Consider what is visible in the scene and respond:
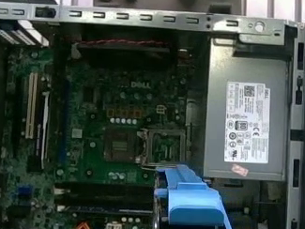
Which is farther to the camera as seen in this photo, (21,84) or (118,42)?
(21,84)

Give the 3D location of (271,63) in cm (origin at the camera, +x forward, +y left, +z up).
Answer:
(36.4, -11.7, 5.0)

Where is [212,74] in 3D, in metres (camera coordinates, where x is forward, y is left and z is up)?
(0.363, -0.059, 0.039)

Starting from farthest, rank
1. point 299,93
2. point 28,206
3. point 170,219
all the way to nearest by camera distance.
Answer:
point 28,206
point 299,93
point 170,219

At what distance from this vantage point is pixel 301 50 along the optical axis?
14.00 inches

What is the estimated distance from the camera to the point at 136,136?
1.633ft

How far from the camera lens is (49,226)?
48.8 centimetres

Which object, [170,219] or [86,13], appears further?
[86,13]

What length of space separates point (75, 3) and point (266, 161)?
349 mm

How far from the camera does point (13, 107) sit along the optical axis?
0.502m

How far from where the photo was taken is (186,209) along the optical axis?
0.370 ft

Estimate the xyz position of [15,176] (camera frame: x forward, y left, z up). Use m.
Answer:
(0.494, 0.181, -0.082)

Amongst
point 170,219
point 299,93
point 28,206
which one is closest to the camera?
point 170,219

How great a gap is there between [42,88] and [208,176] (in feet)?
0.864

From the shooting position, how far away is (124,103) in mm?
503

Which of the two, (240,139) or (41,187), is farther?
(41,187)

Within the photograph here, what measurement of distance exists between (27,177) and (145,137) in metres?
0.165

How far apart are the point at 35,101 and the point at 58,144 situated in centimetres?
6.5

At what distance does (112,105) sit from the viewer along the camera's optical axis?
503 millimetres

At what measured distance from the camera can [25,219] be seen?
0.485 metres

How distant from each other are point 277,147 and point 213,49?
11.4cm

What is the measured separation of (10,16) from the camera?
353mm

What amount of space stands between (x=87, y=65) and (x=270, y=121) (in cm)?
26.2
